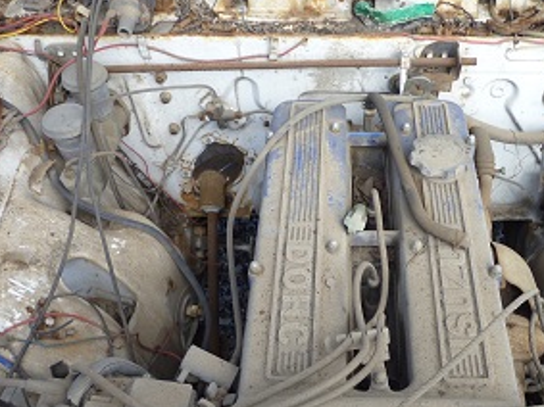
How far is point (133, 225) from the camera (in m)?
0.81
